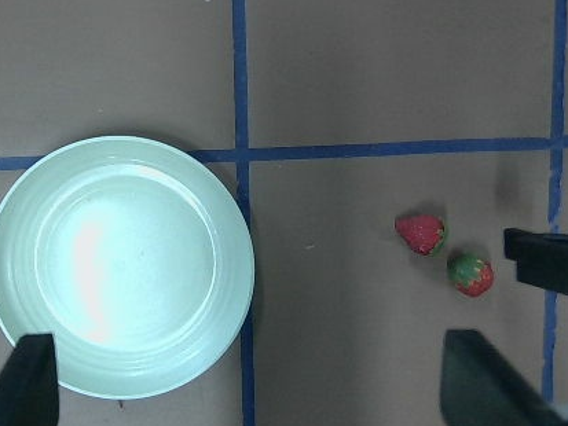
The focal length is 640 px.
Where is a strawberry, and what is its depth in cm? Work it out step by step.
Pixel: (425, 232)
Edges: (399, 234), (446, 234)
Span in the image = 446 − 399 = 47 px
Actual span ≈ 3.3 cm
Depth = focal length × actual span ÷ span in the image = 640 × 3.3 ÷ 47 = 44.9 cm
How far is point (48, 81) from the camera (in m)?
0.481
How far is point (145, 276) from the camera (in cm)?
49.1
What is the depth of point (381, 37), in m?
0.479
